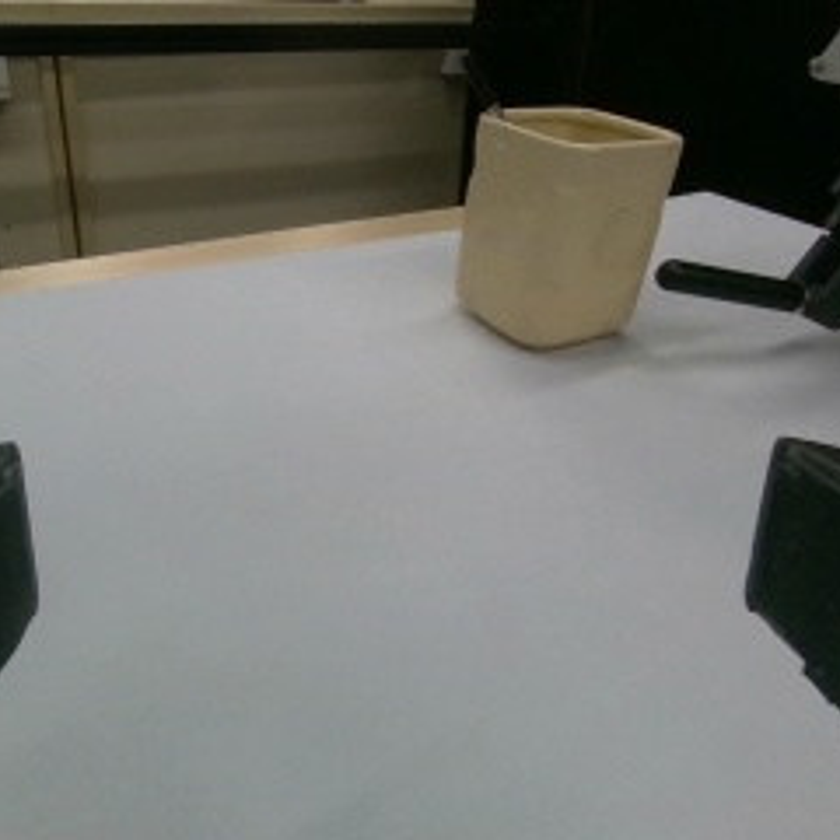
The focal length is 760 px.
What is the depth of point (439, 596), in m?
0.250
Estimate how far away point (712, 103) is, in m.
1.111
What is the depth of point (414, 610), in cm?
24.5
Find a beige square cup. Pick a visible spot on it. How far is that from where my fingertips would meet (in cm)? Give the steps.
Where the fingertips would meet: pixel (385, 464), depth ~ 11.2 cm
Beige square cup: pixel (575, 166), depth ~ 34.7 cm
Forward = object depth - fingertip depth = 34.7 - 11.2 = 23.5 cm
Right of the fingertips ~ 11.0 cm
Down from the fingertips ~ -12.3 cm
Total distance = sqrt(forward**2 + right**2 + down**2) = sqrt(23.5**2 + 11.0**2 + (-12.3)**2) = 28.7 cm
